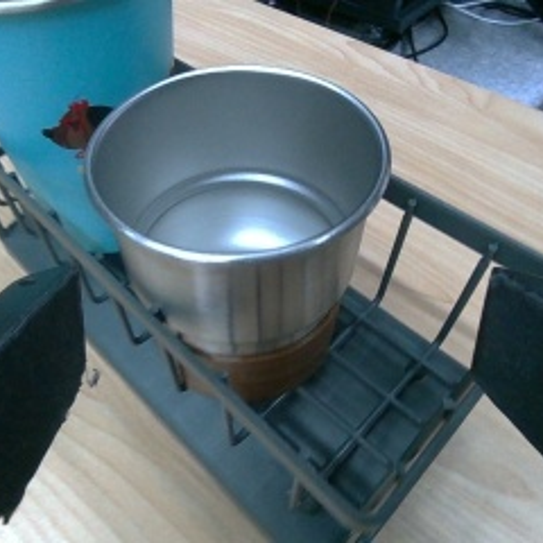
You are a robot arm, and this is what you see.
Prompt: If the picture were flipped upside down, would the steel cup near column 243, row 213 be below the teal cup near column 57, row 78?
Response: No

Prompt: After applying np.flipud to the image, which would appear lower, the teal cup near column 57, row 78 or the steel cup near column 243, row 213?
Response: The teal cup

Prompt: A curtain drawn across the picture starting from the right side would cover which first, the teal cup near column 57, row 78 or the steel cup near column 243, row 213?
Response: The steel cup

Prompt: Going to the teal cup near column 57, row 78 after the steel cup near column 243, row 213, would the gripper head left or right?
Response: Left

